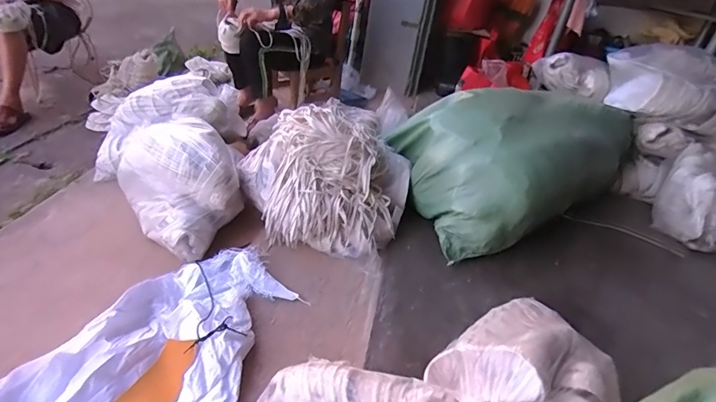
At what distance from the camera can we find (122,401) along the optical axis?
89.3 centimetres

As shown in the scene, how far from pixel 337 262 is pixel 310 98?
1.324 metres

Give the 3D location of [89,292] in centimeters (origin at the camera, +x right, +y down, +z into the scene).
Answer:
(-72.6, 24.6, 112.8)

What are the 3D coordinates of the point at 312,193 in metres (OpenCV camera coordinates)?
(-0.139, -0.023, 1.283)

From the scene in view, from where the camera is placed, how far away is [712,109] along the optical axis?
64.47 inches

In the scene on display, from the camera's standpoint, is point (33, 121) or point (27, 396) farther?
point (33, 121)

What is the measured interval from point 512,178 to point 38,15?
230.3 centimetres

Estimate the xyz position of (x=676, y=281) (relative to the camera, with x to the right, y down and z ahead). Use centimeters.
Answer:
(99.9, 25.1, 147.7)

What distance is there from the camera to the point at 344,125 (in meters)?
1.424

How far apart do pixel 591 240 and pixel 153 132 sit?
1512 mm

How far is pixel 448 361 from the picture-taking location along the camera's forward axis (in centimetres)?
95.4

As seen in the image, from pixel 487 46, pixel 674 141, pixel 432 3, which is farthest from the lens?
pixel 487 46

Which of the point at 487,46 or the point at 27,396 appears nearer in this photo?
the point at 27,396

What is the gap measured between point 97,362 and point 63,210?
2.430 feet

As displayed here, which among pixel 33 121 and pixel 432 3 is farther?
pixel 432 3

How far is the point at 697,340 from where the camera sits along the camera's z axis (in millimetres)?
1281

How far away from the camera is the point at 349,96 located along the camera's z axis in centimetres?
259.3

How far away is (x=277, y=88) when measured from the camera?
2.405 m

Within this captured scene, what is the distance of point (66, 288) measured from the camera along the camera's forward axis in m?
1.128

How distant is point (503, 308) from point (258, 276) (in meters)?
0.629

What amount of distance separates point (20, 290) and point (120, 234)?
11.98 inches

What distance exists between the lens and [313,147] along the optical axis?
132.4cm

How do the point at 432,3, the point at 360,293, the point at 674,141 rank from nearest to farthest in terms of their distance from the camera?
1. the point at 360,293
2. the point at 674,141
3. the point at 432,3
